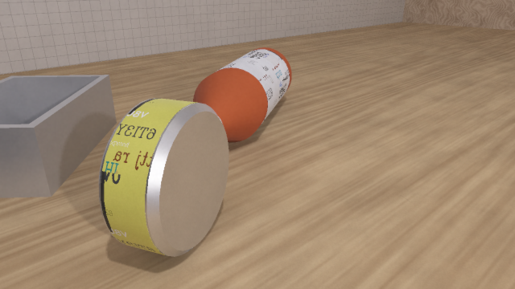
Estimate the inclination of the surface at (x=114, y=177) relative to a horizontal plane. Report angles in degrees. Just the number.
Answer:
68
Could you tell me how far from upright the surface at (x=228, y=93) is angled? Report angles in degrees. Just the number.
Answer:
53
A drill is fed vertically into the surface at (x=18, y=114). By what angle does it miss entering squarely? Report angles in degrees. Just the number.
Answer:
90
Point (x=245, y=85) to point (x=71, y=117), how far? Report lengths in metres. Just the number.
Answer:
0.147
